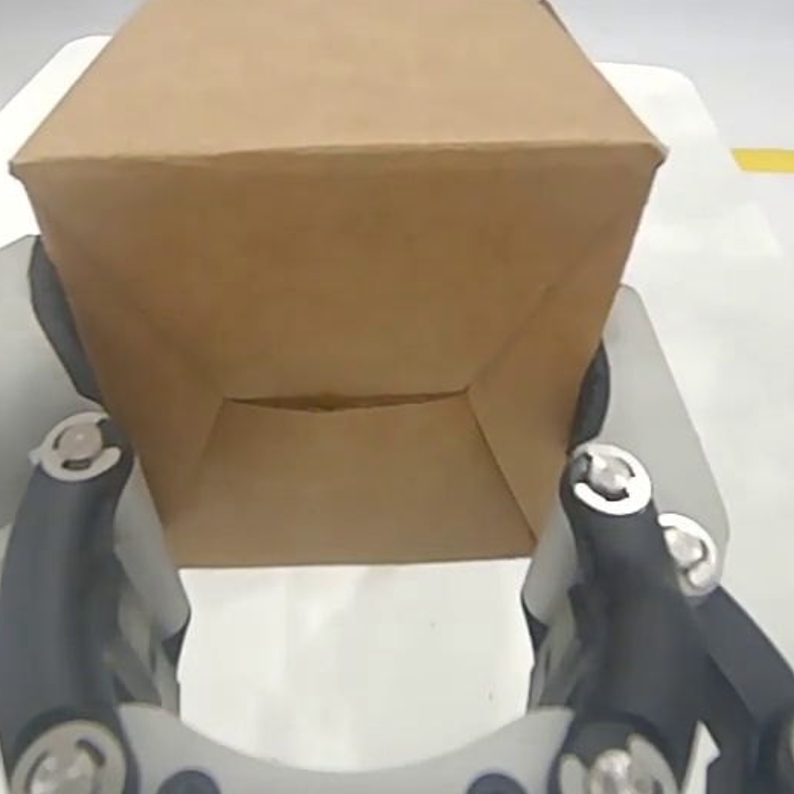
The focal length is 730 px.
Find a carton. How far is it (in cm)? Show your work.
Location: (332, 194)
Edge pixels: (61, 282), (624, 266)
Apparent size = √((624 - 61)² + (282 - 266)²) = 563 px
Real size ≈ 7.6 cm
Depth = focal length · real size / apparent size = 730 · 7.6 / 563 = 9.9 cm
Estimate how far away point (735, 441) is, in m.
0.357
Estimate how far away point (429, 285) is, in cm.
9.8
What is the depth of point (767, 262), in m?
0.460
